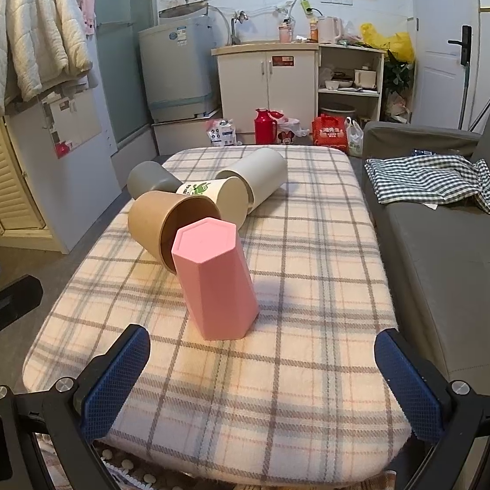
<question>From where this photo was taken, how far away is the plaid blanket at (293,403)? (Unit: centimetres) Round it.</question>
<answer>19</answer>
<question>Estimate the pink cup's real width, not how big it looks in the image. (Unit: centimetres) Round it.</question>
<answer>5</answer>
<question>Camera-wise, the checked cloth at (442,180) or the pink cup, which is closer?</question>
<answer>pink cup</answer>
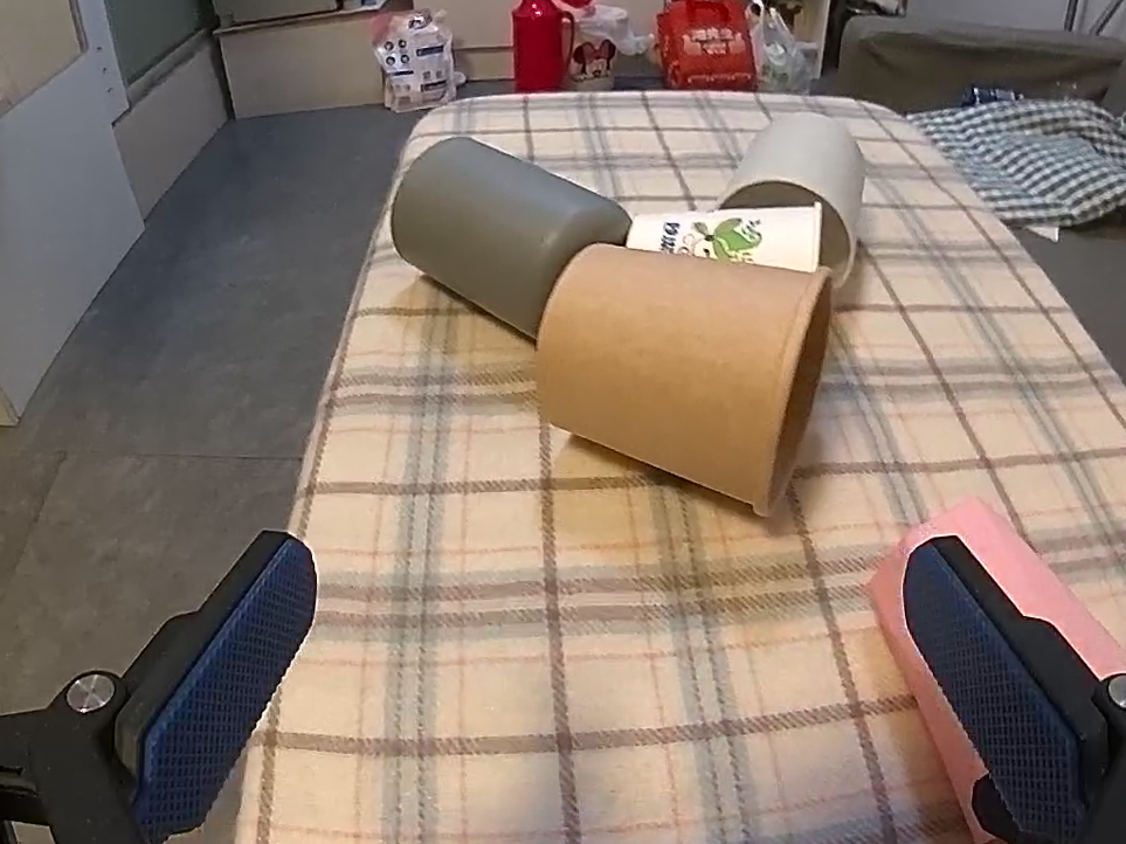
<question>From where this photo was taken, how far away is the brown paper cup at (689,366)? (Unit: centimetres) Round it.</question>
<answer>22</answer>
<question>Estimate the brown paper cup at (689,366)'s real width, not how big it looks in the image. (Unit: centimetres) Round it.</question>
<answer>7</answer>
